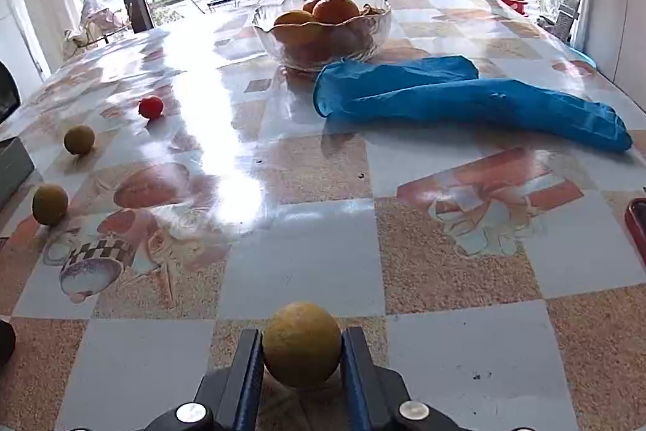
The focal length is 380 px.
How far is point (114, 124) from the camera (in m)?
0.304
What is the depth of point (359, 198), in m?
0.184
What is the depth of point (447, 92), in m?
0.207
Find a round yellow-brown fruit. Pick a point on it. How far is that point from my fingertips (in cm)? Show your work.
Where the fingertips would meet: at (302, 350), depth ≈ 12.9 cm
Round yellow-brown fruit: at (302, 345), depth ≈ 10.7 cm
Forward = object depth − fingertip depth = 10.7 − 12.9 = -2.2 cm
Right of the fingertips ≈ 0.0 cm
Down from the fingertips ≈ -0.8 cm
Distance = √(forward² + right² + down²) = √((-2.2)² + 0.0² + (-0.8)²) = 2.3 cm
